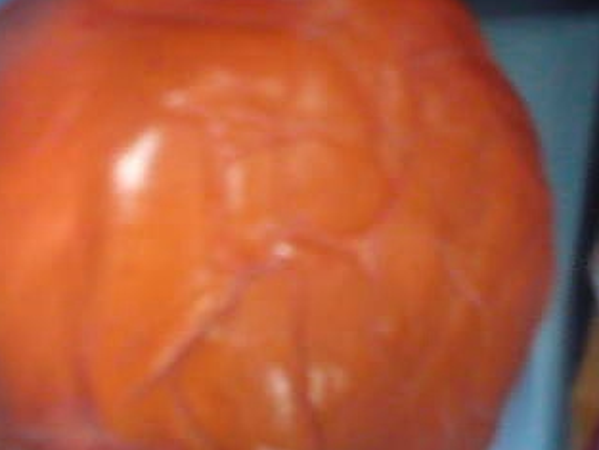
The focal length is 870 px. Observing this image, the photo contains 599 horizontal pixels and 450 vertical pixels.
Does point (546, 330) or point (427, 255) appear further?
point (546, 330)

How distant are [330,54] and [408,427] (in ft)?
0.125

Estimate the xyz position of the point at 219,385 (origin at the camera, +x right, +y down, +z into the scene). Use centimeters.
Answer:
(-0.7, 1.5, 8.0)

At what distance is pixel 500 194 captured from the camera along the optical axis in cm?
9.1

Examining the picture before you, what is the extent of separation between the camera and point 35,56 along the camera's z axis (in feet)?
0.269

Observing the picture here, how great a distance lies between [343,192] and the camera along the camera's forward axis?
0.083 meters

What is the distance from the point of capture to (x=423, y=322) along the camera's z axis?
8.6 centimetres

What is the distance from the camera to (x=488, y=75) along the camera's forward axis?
94 mm

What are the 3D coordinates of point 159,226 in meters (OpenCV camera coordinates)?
(-0.013, 0.000, 0.078)

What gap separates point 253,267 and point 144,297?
0.41 inches

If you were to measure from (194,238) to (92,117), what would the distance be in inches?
0.57

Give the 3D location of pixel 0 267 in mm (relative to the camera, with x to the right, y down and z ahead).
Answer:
(-27, 4, 78)

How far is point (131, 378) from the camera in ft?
0.257

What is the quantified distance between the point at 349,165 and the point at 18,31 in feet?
0.116

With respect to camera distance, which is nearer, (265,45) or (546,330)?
(265,45)

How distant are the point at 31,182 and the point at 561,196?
0.113 meters

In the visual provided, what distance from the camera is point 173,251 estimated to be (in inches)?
3.10

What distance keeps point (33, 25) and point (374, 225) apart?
39 mm

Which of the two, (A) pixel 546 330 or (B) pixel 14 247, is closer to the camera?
(B) pixel 14 247

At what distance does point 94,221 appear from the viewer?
7.7cm

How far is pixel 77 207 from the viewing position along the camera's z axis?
0.077 m
